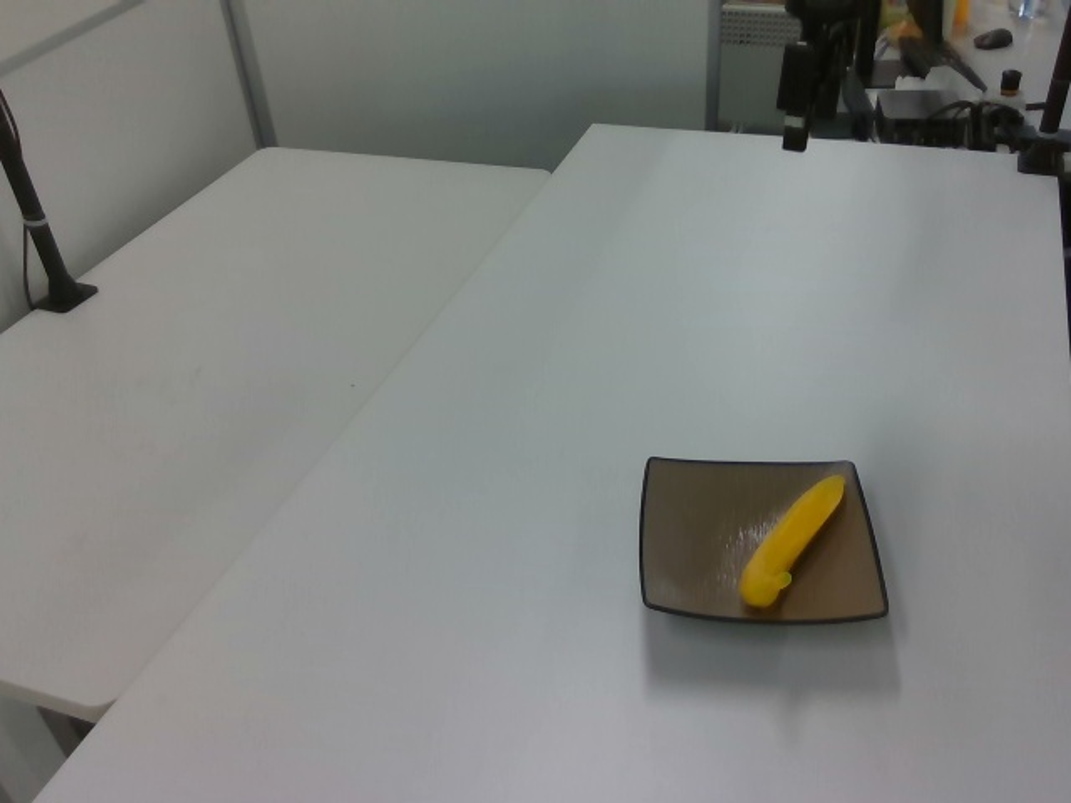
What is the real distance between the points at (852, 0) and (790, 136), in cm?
12.5
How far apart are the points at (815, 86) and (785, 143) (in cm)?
5.7
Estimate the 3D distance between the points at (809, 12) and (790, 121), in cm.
9.4
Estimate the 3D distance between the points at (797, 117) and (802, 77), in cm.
4.5
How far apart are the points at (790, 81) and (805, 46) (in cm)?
3.1
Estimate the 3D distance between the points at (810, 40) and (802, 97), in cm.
5.3
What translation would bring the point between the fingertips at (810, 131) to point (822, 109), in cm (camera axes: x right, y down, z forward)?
1.9, -2.9, 2.7
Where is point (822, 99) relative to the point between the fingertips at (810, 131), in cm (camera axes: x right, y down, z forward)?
1.7, -3.7, 2.1
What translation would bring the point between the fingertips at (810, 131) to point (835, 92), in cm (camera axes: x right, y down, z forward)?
2.8, -4.1, 1.1
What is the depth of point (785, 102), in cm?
91.7
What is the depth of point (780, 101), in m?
0.916
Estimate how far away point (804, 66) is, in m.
0.893
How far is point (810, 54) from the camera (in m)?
0.886
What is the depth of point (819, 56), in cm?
91.4
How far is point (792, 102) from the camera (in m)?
0.914
